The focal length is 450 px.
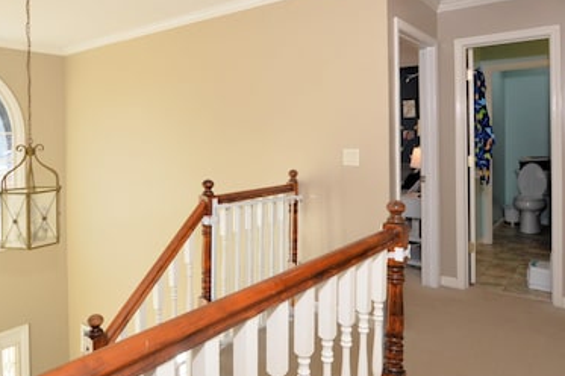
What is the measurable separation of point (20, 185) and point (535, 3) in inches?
207

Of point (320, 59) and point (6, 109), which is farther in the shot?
point (6, 109)

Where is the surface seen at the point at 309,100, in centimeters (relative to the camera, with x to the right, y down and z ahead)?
(19, -64, 319)

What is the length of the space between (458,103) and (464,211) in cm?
88

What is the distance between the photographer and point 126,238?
4.62 meters

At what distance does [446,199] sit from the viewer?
12.6 feet

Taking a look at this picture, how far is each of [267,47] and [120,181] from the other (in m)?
2.26

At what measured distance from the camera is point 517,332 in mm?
3055

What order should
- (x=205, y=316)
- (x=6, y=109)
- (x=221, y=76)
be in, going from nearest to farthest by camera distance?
(x=205, y=316) < (x=221, y=76) < (x=6, y=109)

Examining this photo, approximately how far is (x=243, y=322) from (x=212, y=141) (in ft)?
9.30

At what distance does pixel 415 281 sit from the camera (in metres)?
4.06

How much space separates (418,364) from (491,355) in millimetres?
454

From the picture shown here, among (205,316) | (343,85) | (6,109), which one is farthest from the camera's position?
(6,109)

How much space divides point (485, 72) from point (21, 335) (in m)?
5.93

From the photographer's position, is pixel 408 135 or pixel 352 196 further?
pixel 408 135

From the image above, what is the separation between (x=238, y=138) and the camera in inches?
142

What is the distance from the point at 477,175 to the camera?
4689 millimetres

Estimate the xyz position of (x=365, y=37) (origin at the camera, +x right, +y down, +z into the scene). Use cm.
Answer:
(54, -100, 290)

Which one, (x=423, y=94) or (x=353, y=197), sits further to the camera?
(x=423, y=94)

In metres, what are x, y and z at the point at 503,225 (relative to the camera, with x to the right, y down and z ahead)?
(2.99, 0.47, 6.43)

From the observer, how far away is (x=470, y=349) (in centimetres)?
281

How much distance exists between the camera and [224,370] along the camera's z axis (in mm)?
2458

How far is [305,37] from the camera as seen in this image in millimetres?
3153
